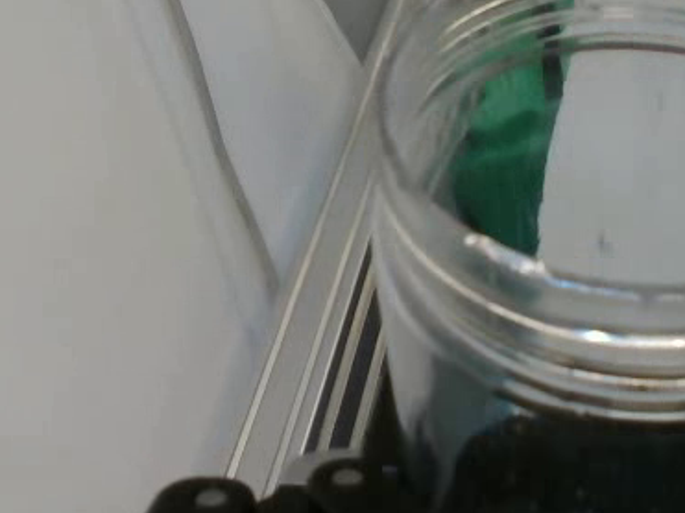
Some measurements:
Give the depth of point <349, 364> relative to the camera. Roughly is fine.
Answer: 0.68 metres
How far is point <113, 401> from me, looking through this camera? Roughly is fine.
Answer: 0.62 metres
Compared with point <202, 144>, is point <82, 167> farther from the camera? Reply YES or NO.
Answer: NO
